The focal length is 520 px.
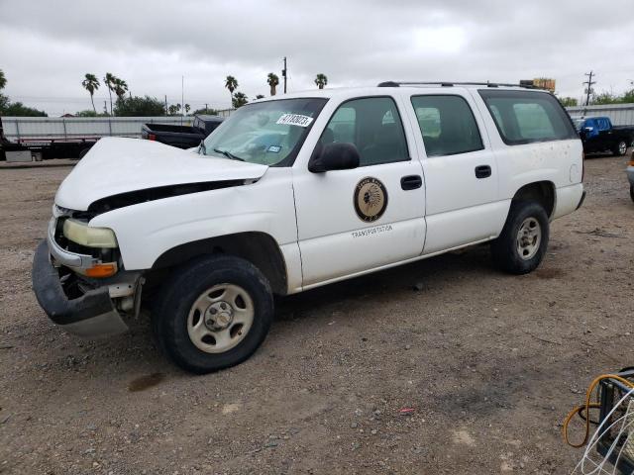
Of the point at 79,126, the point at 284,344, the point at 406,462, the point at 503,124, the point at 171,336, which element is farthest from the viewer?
the point at 79,126

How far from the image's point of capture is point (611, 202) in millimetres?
9656

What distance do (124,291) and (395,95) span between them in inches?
102

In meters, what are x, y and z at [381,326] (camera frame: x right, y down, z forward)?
(0.52, 0.70, 4.16)

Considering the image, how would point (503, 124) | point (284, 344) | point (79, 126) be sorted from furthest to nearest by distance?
point (79, 126) → point (503, 124) → point (284, 344)

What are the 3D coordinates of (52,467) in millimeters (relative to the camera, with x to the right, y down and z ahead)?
(-1316, 1144, 2600)

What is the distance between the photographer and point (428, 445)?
8.81 feet

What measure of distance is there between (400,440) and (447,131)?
2.77 metres

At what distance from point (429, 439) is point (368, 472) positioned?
1.37 ft

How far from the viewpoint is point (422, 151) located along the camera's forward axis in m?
4.28

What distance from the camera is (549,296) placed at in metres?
4.75

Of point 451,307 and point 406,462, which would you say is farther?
point 451,307

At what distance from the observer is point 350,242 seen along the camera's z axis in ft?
12.7

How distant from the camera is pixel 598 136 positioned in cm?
1841

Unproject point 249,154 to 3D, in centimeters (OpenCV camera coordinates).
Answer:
(-50, -62, 389)

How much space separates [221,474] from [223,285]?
118cm

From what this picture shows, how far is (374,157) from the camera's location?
4.04 m

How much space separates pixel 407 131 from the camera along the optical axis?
4223mm

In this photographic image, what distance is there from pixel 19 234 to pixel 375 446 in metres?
6.71

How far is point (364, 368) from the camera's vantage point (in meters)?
3.48

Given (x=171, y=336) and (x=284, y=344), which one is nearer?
(x=171, y=336)

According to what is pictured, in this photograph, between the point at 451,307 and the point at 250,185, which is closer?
the point at 250,185

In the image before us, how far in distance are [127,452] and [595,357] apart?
3.02 metres
